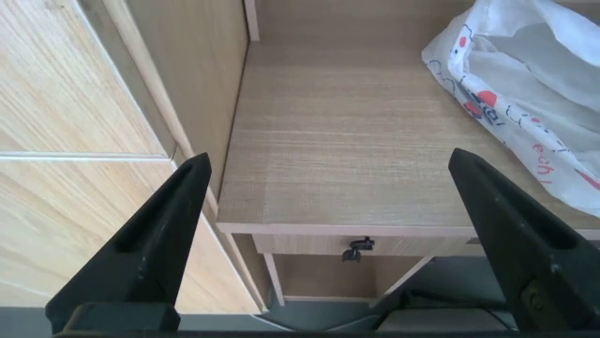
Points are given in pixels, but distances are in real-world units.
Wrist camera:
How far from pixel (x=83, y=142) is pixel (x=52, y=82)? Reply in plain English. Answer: Somewhere around 58 mm.
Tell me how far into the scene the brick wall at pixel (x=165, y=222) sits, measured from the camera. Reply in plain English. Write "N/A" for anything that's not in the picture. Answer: N/A
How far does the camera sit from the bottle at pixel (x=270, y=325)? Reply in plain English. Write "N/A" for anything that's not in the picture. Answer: N/A
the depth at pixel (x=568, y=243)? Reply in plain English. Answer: 80 mm or so.
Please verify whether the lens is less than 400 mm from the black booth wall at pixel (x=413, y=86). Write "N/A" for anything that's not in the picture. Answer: N/A
